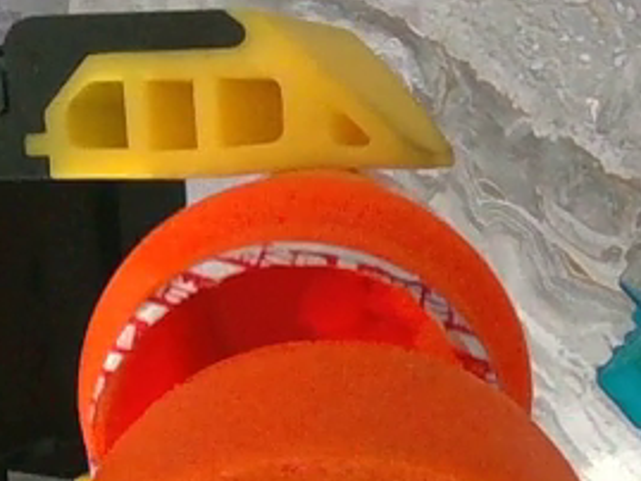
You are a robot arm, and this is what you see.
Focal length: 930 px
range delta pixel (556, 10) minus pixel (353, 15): -9.1 centimeters
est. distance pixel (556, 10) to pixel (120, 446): 33.8 centimeters
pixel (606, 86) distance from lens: 36.4 centimeters
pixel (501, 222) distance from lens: 40.5 centimeters
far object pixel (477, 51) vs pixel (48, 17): Pixel (477, 51)
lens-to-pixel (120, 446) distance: 8.3 centimeters
